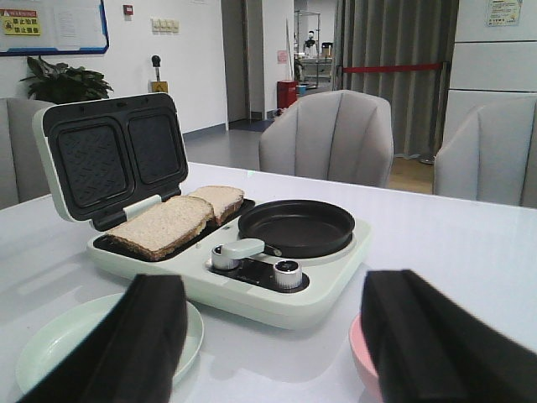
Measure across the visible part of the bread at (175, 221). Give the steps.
True size ≈ 13.5 cm
Edge pixels: (127, 248), (209, 203)
Size in pixels = √((209 - 127)² + (248 - 203)²) = 94 px
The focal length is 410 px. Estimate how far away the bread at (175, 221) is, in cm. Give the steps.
Distance from the camera = focal length × true size / size in pixels = 410 × 13.5 / 94 = 58.9 cm
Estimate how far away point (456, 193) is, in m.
1.210
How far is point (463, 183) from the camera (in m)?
1.212
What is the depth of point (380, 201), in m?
0.867
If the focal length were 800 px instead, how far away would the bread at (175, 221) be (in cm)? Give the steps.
Distance from the camera = focal length × true size / size in pixels = 800 × 13.5 / 94 = 114.9 cm
